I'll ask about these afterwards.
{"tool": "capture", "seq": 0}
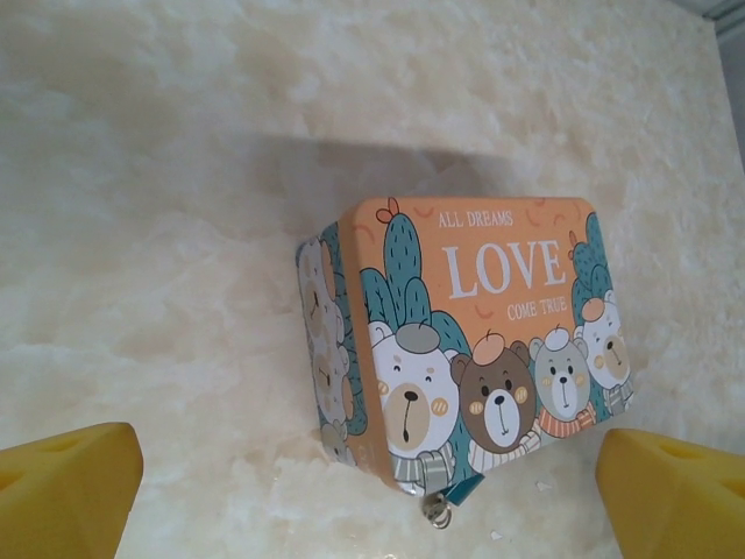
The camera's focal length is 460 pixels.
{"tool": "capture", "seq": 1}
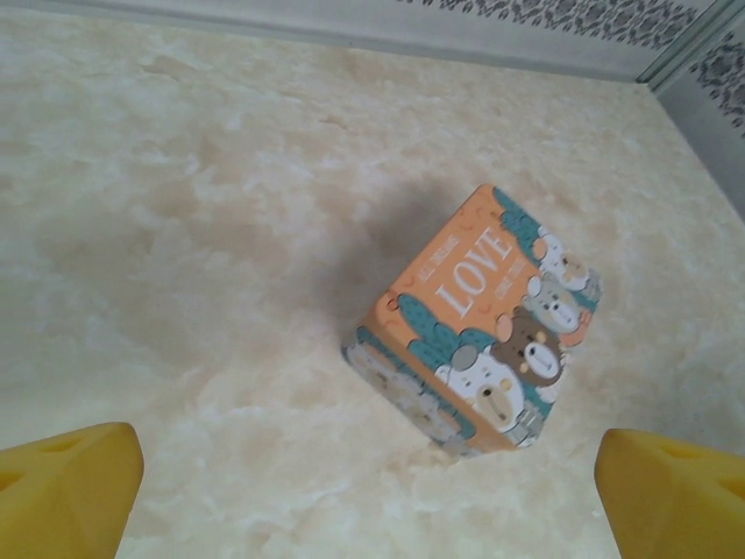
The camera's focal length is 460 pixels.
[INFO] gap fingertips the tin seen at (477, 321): 22.0 centimetres
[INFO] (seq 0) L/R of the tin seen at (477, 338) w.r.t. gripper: right
